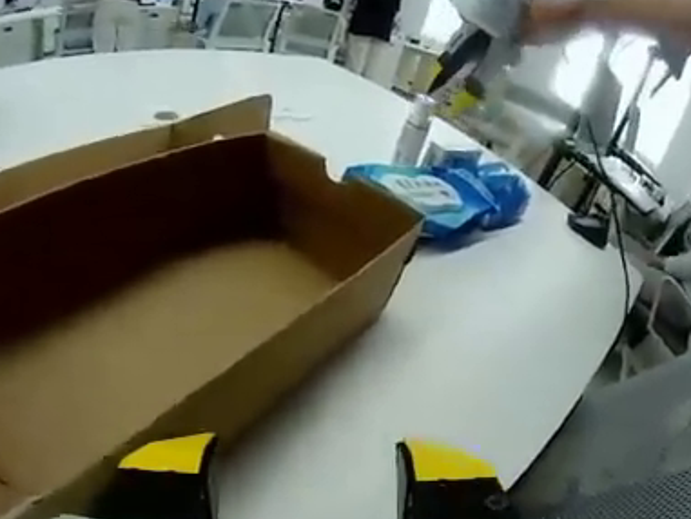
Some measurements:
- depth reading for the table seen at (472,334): 316 mm
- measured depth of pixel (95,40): 1896 mm
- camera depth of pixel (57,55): 1960 mm
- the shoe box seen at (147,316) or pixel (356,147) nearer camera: the shoe box seen at (147,316)
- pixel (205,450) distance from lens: 88 mm
